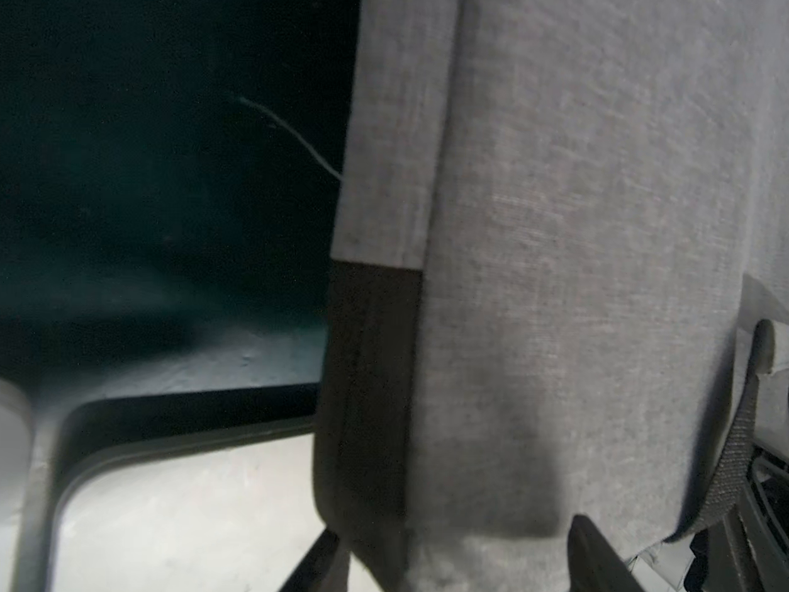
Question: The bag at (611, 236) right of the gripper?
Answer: yes

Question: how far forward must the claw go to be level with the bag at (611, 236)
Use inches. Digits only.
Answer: 1.0

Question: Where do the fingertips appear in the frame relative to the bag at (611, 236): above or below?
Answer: below

